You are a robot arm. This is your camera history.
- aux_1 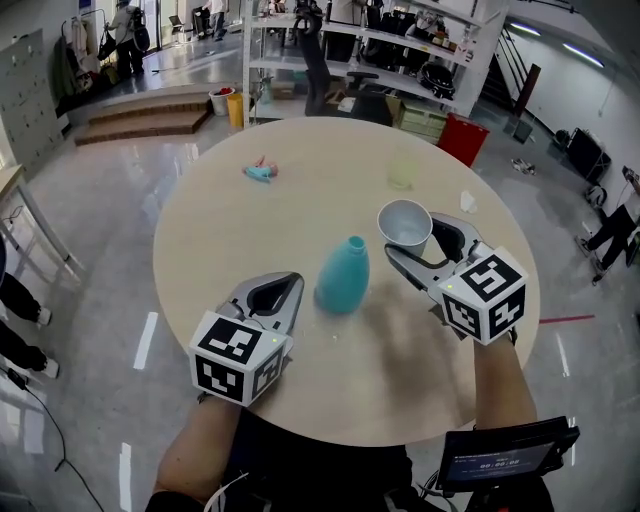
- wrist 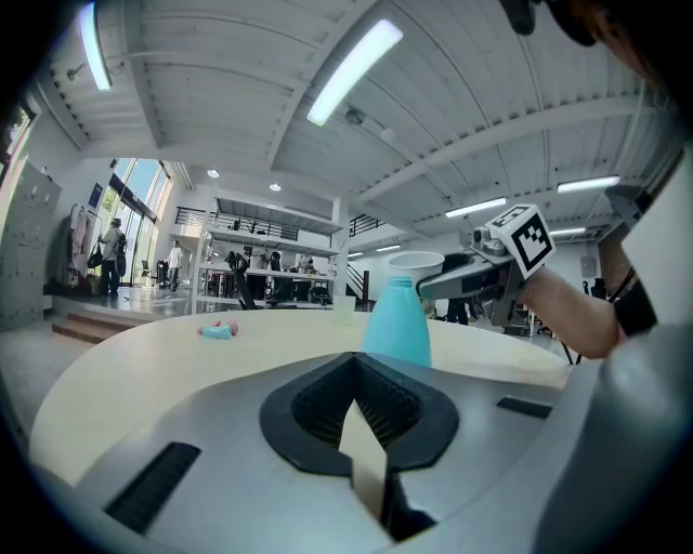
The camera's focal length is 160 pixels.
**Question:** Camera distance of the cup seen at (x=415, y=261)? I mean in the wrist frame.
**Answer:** 0.8 ft

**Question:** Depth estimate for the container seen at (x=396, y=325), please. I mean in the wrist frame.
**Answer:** 0.5 ft

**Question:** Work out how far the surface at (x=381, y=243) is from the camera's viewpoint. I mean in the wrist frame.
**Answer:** 18.5 ft

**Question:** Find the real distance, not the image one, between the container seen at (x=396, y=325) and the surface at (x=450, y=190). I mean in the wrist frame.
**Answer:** 11.4 ft

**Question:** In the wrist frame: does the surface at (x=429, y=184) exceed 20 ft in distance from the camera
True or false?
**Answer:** false

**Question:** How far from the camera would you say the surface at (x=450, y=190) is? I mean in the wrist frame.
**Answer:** 8.5 ft

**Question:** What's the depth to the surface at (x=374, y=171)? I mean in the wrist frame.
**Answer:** 8.3 ft

